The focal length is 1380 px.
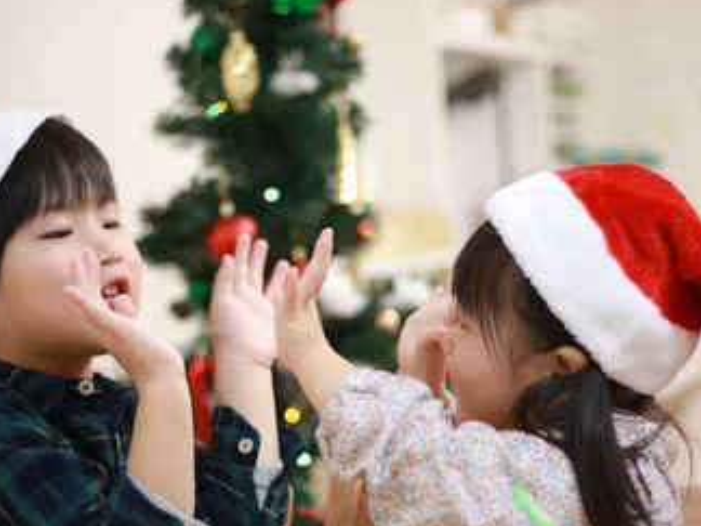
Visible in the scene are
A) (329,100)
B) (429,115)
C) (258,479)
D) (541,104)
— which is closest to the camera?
(258,479)

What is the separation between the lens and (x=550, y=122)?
4416mm

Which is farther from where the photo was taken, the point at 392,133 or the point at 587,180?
the point at 392,133

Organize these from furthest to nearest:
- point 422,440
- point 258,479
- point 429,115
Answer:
point 429,115, point 258,479, point 422,440

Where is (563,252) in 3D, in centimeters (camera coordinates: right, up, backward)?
(17, 1, -113)

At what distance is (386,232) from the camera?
3449 mm

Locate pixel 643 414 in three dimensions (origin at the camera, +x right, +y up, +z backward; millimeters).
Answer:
(247, -128, -1162)

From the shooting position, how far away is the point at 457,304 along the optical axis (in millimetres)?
1210

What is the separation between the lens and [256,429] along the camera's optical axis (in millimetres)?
1245

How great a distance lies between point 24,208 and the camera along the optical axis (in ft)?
4.10

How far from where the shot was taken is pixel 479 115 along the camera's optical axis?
14.2 ft

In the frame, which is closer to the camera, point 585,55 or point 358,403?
point 358,403

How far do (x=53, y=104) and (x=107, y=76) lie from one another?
0.61 ft

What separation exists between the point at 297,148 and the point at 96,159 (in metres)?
0.74

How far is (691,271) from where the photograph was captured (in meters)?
1.10

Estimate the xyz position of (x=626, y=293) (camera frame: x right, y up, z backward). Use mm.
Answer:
(220, -24, -1104)

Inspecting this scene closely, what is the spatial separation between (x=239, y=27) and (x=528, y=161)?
230cm

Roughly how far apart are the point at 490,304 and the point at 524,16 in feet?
10.9

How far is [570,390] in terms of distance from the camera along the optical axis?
1.12 m

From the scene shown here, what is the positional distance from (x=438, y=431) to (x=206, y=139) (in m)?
1.14

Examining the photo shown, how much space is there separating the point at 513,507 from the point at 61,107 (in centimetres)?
155

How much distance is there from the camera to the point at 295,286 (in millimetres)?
1157

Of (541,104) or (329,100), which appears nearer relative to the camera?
(329,100)
